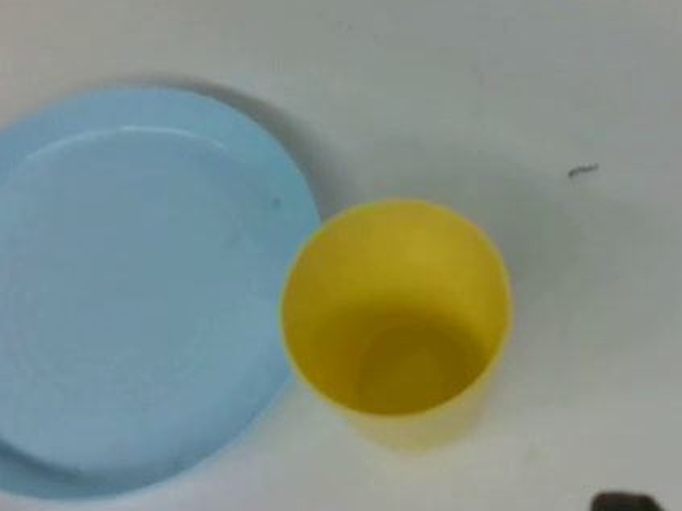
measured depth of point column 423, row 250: 35 cm.
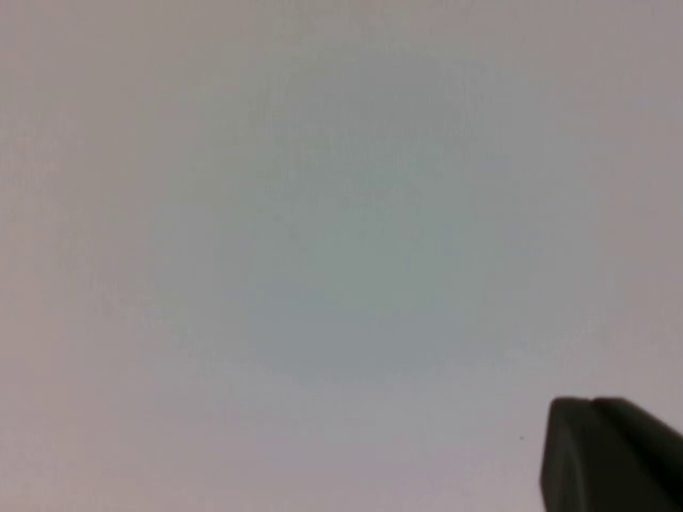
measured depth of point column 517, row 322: 46 cm.
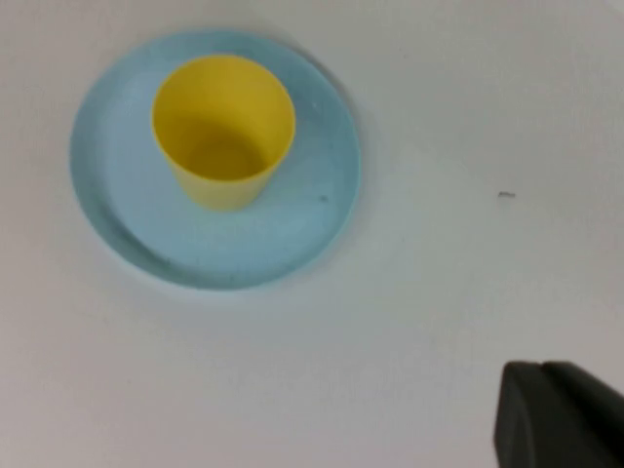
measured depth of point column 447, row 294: 43 cm.
